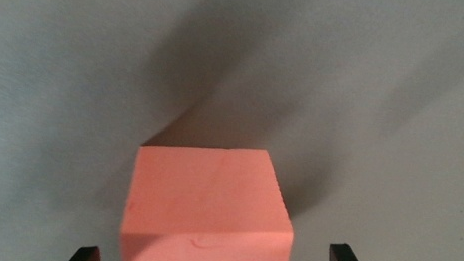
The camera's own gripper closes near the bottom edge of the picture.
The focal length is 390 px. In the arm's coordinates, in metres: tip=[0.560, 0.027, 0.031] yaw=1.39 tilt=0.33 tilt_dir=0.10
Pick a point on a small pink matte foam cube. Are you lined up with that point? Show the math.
Small pink matte foam cube: pixel (206, 232)
Where the gripper would land: (216, 250)
Error right in the picture ≈ -0.004 m
Error up in the picture ≈ 0.026 m
Picture right, in the arm's axes = (cos(yaw), sin(yaw)) = (cos(1.39), sin(1.39)) = (0.180, 0.984)
Picture up, in the arm's axes = (-sin(yaw), cos(yaw)) = (-0.984, 0.180)
Move = error right × picture right + error up × picture up = -0.004 × (0.180, 0.984) + 0.026 × (-0.984, 0.180) = (-0.026, 0.001) m
New position = tip + move = (0.560, 0.027) + (-0.026, 0.001) = (0.534, 0.028) m
Length of the move = √((-0.026)² + 0.001²) = 0.026 m
Lined up (within 0.02 m)? 0.026 ≥ 0.02, so no
